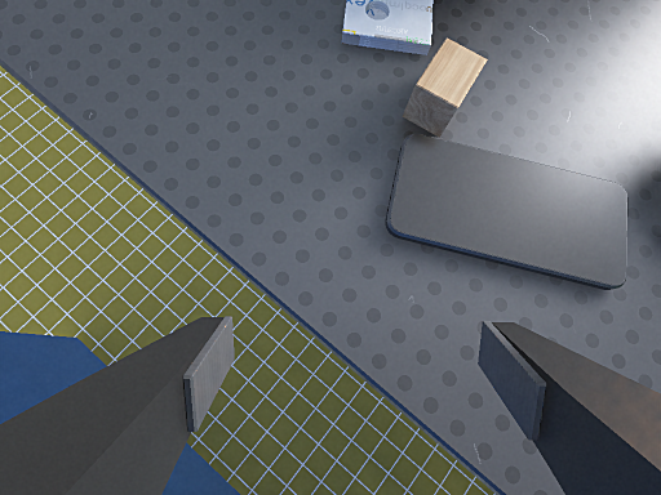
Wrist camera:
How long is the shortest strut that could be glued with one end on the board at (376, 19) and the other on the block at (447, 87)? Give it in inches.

0.6

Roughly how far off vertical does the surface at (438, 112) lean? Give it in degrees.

0

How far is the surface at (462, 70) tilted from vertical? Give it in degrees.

90

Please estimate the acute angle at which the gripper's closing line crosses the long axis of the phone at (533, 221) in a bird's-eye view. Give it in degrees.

12

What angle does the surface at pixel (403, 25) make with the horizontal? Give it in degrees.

0

